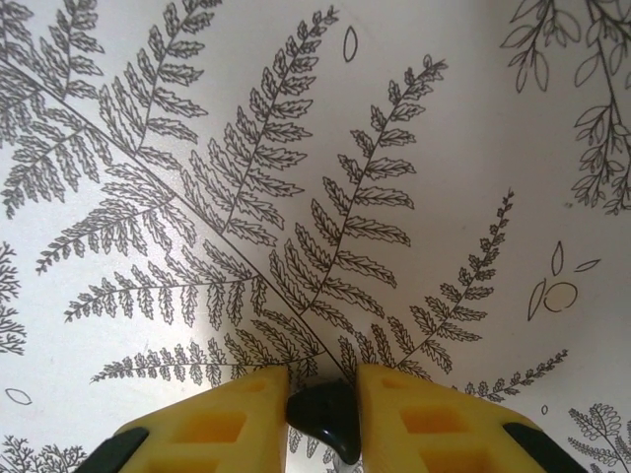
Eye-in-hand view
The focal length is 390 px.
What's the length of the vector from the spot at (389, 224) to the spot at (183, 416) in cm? Somewhere around 5.2 centimeters.
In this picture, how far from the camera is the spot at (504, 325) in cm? Close to 8.6 centimeters.
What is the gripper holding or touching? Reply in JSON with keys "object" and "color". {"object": "small shiny rounded object", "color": "black"}
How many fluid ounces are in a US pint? There are 16 US fluid ounces in a US pint.
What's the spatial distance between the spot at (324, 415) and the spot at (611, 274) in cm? Close to 6.9 centimeters.
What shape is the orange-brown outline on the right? It is a small, roughly round circle.
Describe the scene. A yellow gripper reaches in from the bottom over a pale surface printed with dark line drawings of ferns and leaves. A small, shiny dark object sits at the gripper's fingertips. Light reflects softly off parts of the surface.
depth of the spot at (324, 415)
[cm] About 8.6 centimeters.
